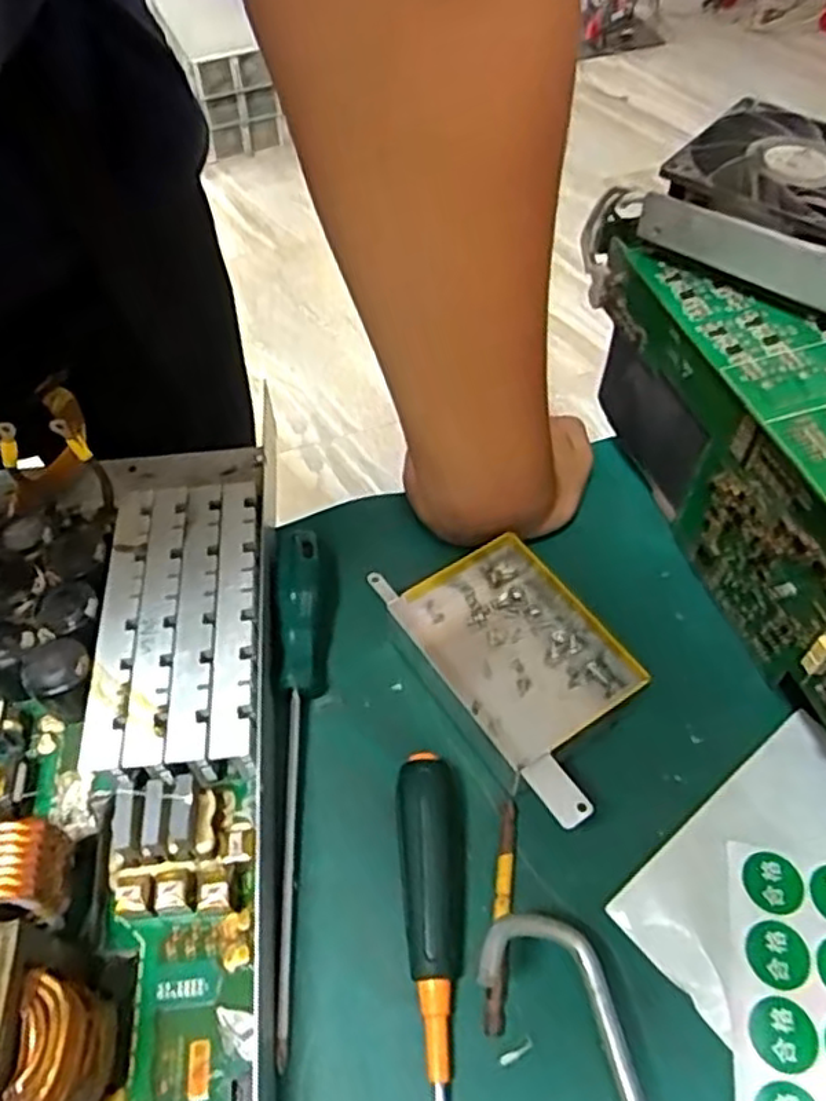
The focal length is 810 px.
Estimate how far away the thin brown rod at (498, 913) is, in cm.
32.8
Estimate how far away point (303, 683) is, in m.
0.349
